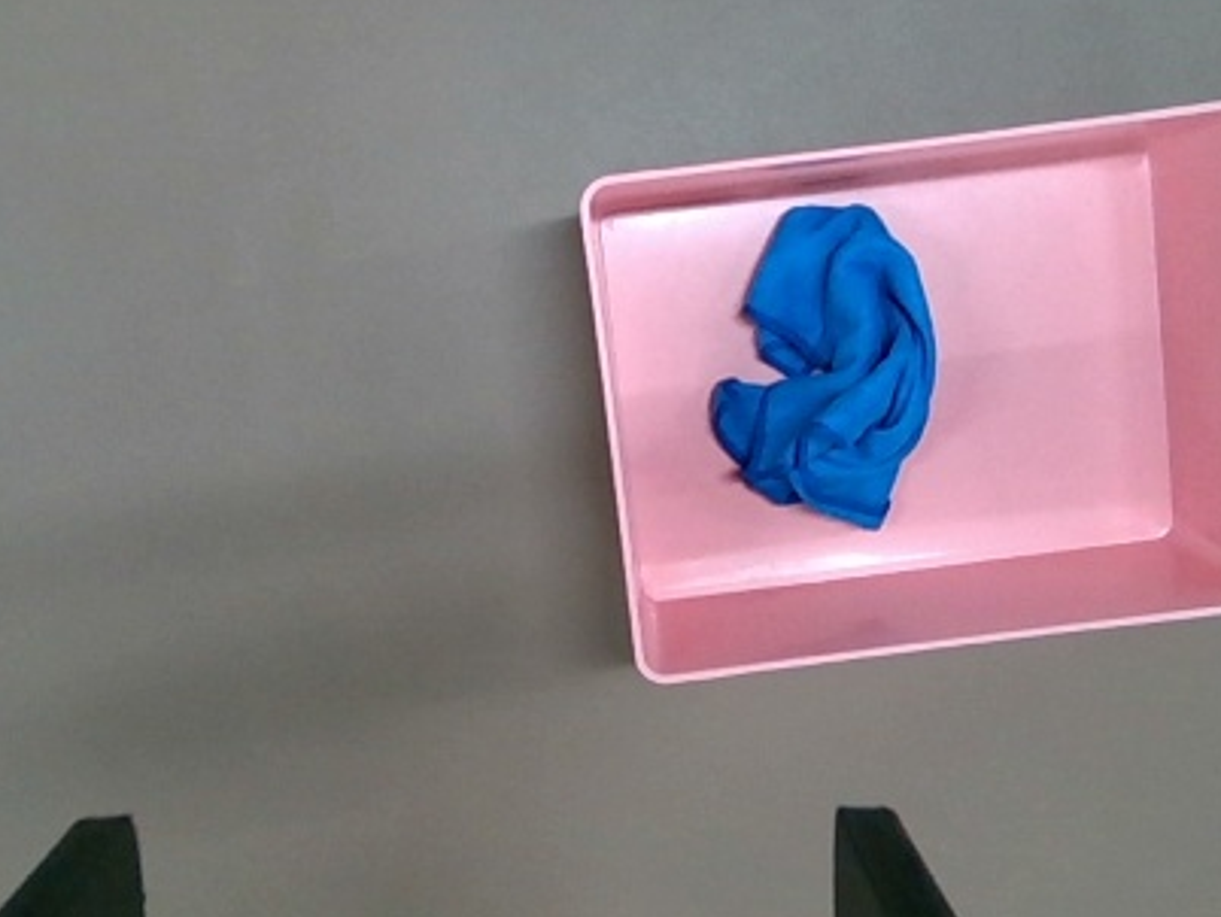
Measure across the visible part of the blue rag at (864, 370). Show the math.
Real span: about 9.5 cm
Opposite edges: (757, 332), (931, 394)
Apparent span = sqrt((931 - 757)^2 + (394 - 332)^2) = 185 px
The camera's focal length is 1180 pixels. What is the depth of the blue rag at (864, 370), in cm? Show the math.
Distance from the camera = focal length * real span / apparent span = 1180 * 9.5 / 185 = 60.6 cm
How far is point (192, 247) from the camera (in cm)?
62.7
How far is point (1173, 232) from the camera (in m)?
0.615
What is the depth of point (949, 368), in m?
0.641
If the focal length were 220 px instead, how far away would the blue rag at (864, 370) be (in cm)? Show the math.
Distance from the camera = focal length * real span / apparent span = 220 * 9.5 / 185 = 11.3 cm
